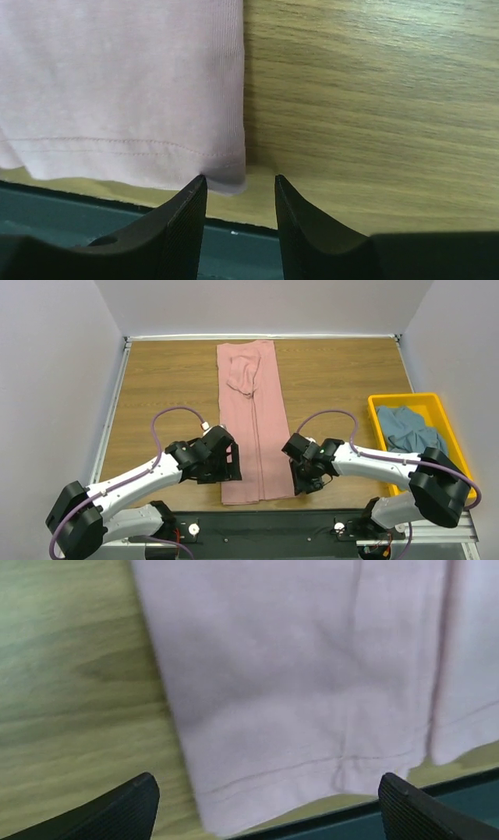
Give me the fingertip distance to the hem @ <289, 788>.
Answer:
73 mm
